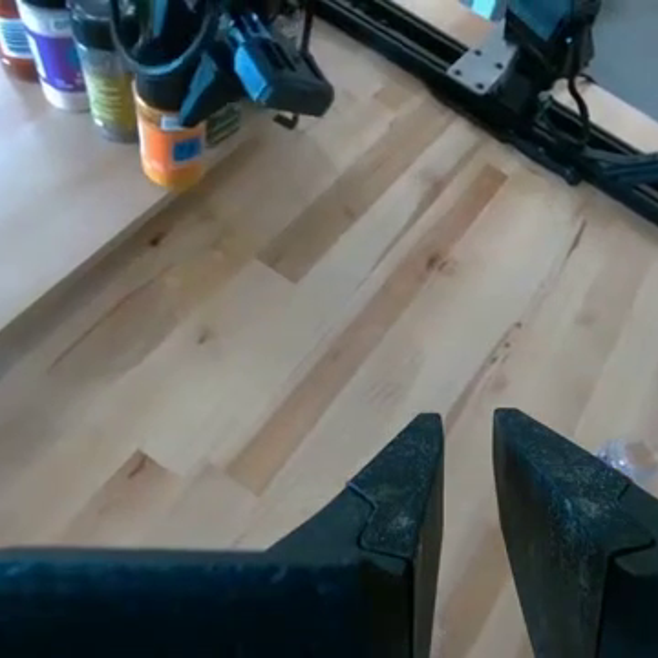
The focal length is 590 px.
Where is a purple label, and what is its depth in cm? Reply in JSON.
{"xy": [55, 48], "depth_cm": 43.3}
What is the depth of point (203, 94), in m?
0.391
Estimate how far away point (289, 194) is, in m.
0.553
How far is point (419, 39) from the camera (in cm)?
70.9
